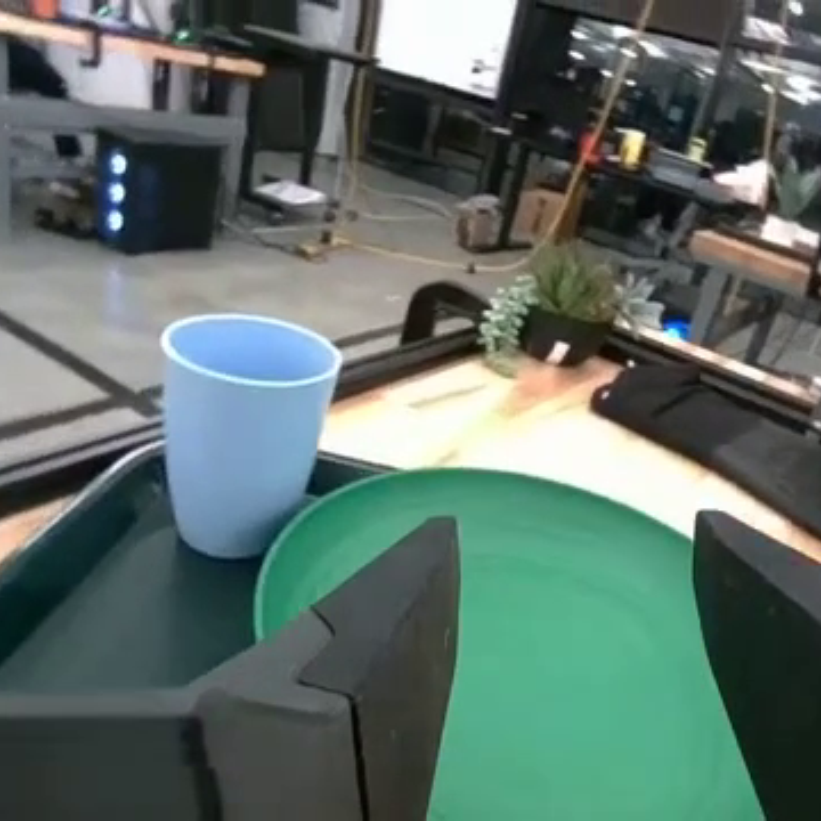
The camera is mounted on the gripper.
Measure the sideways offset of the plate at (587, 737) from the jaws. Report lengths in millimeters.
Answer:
23 mm right
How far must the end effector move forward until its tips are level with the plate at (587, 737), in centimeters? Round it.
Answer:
15 cm
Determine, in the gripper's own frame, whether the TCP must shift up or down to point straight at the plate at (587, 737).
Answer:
down
